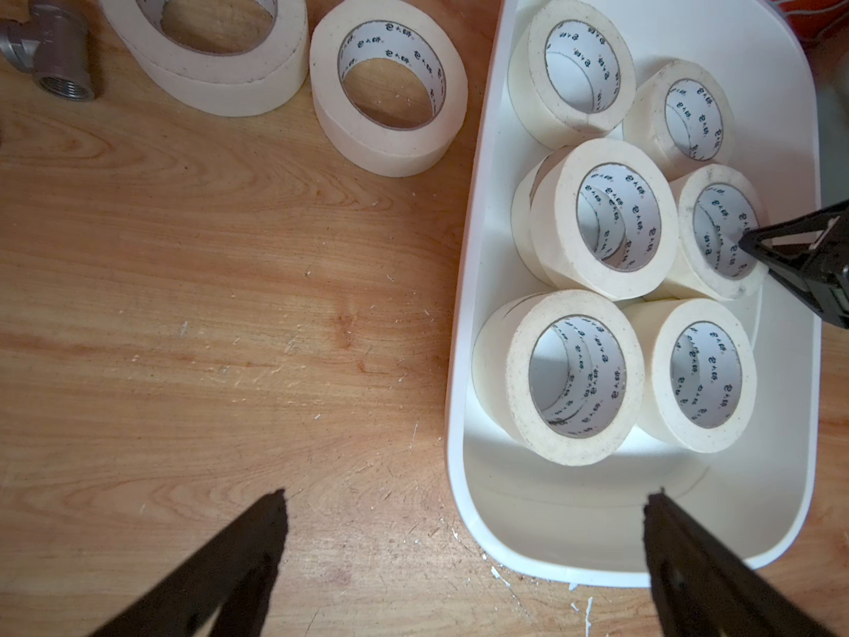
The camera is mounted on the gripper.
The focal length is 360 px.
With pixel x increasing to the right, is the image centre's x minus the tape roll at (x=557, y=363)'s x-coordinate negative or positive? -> negative
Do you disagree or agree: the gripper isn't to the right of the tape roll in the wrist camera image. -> agree
